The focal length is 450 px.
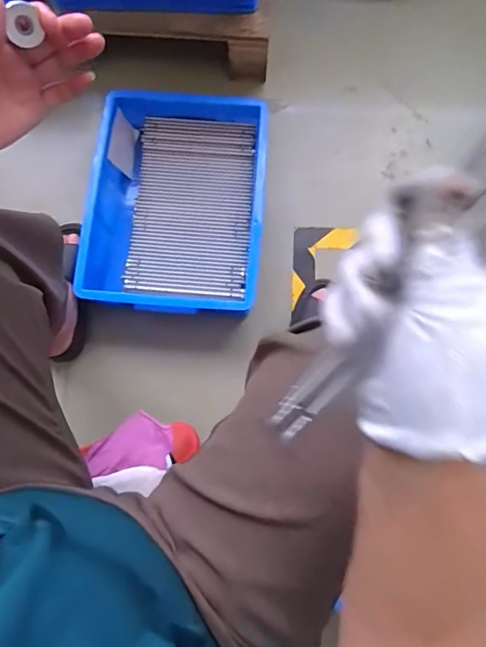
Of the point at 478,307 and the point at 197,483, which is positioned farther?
the point at 197,483

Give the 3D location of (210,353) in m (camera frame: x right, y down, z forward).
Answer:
(-0.065, 0.053, 0.897)

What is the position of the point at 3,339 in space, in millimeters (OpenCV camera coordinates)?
(-226, 13, 426)

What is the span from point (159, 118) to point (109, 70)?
0.194 metres

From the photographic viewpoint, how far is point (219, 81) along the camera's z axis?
3.134ft

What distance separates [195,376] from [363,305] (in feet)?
2.326

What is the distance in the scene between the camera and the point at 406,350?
0.620 feet

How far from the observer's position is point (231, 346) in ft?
2.948

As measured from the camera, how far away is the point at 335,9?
1.058 meters

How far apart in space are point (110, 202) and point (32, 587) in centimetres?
76.6

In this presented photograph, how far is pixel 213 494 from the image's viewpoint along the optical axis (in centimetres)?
41.1

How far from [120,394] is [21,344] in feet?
1.414

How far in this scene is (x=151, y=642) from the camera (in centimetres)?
22.8

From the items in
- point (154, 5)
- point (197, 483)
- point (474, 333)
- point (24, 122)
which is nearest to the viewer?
point (474, 333)

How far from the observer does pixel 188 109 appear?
86.8cm

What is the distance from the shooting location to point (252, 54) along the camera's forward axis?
87.9 cm

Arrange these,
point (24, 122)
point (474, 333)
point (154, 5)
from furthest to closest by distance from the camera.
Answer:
point (154, 5)
point (24, 122)
point (474, 333)

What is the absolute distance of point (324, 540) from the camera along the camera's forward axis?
371 millimetres

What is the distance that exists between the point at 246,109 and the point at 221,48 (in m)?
0.161

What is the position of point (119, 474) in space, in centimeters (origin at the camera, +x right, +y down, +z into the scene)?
(-15.1, 17.9, 57.0)

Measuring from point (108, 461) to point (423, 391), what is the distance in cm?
49.3

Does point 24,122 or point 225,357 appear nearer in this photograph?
point 24,122

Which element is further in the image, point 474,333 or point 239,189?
point 239,189
